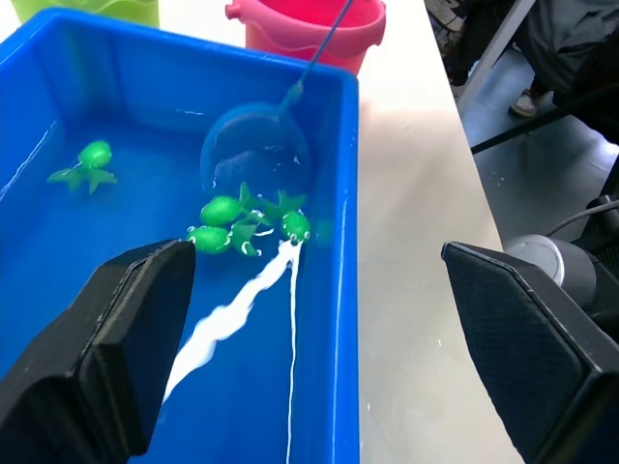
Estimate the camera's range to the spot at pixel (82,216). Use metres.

Its depth is about 0.202 m.

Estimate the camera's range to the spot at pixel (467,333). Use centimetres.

Roughly 8.7 cm from the viewpoint.

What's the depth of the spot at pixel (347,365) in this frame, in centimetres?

About 12.7 cm.

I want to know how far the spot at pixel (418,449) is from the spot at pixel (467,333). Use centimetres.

Roughly 12.8 cm in a straight line.

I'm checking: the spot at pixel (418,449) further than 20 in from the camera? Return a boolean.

False

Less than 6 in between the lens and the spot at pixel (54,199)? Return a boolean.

False

